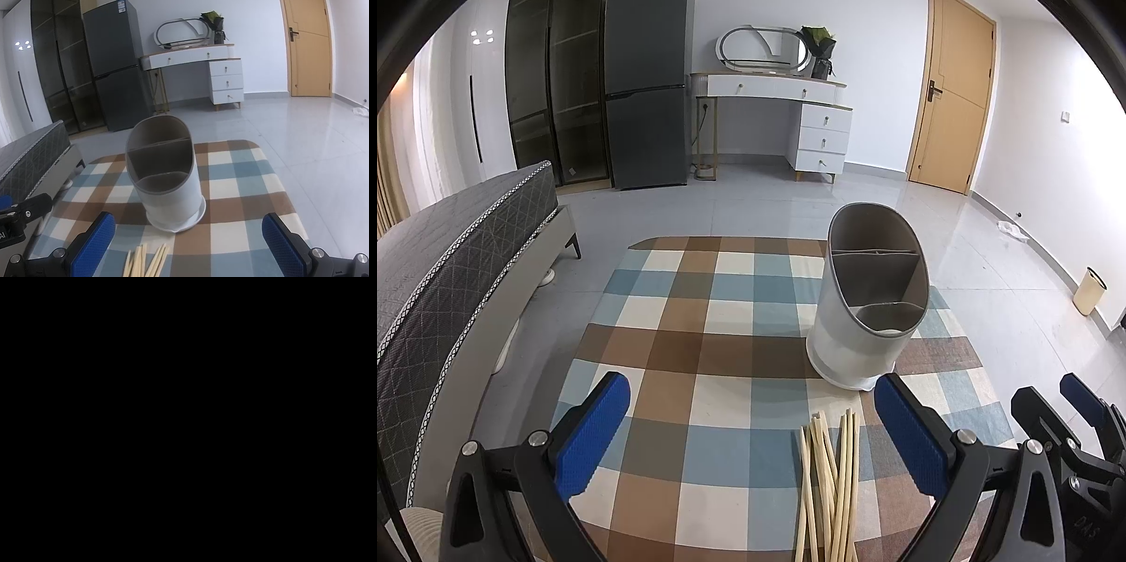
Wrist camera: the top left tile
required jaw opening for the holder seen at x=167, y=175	104 millimeters.
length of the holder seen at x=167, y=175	206 millimeters.
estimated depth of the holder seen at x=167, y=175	272 millimeters.
